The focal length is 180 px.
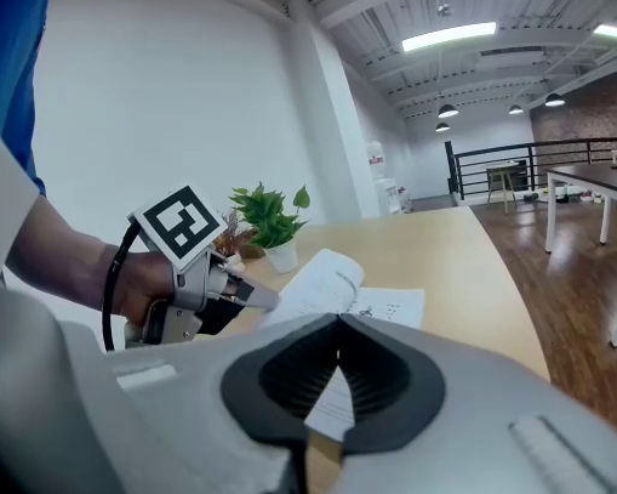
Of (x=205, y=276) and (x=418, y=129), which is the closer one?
(x=205, y=276)

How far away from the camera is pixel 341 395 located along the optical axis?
185 millimetres

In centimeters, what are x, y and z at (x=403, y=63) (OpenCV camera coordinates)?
(150.0, -313.5, 193.6)

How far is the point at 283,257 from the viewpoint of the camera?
22.79 inches

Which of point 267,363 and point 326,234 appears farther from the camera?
point 326,234

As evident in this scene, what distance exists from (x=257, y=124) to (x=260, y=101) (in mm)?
191

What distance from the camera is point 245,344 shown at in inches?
2.87

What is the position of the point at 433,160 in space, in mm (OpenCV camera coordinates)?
(3559, -2457, 4123)

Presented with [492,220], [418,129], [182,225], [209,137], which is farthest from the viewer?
[418,129]

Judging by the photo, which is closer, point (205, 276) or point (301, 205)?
point (205, 276)

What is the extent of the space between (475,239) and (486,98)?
6330mm

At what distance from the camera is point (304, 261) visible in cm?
64.1

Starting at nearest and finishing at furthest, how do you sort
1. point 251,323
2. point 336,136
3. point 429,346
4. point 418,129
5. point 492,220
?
point 429,346 → point 251,323 → point 336,136 → point 492,220 → point 418,129

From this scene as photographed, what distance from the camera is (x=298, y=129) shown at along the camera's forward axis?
1281mm

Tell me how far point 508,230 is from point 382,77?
3.255 m

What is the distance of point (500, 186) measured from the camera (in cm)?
197.0

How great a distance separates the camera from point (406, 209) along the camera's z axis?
293.7 cm

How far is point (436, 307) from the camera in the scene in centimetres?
25.1

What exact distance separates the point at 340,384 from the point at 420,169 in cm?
586.5

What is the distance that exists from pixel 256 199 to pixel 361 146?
1.525 meters

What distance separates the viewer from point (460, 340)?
0.605 ft

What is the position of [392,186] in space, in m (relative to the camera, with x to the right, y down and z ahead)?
(1.010, -0.734, 1.984)

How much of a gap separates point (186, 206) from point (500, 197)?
3.686m
